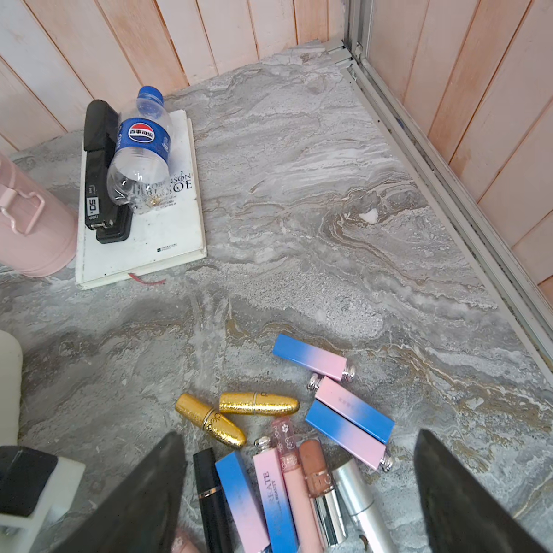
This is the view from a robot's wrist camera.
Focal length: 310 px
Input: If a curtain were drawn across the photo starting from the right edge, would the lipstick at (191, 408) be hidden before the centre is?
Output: No
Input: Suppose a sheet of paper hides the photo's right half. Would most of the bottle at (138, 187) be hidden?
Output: No
